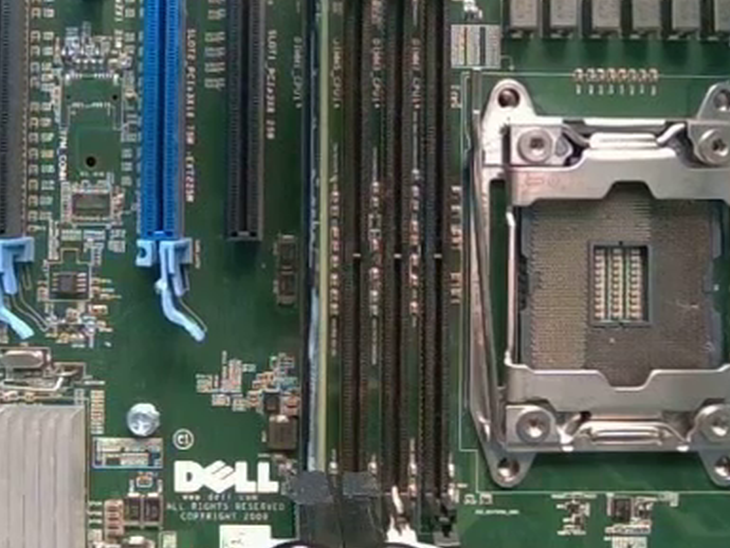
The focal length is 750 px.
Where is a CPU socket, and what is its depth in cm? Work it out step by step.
Position in the image: (626, 330)
Edges: (630, 120), (630, 452)
Size in the image = 452 − 120 = 332 px
Actual size ≈ 8.4 cm
Distance from the camera = focal length × actual size ÷ size in the image = 750 × 8.4 ÷ 332 = 19.0 cm
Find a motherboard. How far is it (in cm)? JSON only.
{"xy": [230, 133], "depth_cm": 18.8}
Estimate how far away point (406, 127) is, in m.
0.191
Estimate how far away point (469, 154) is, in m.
0.192
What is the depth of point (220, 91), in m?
0.194
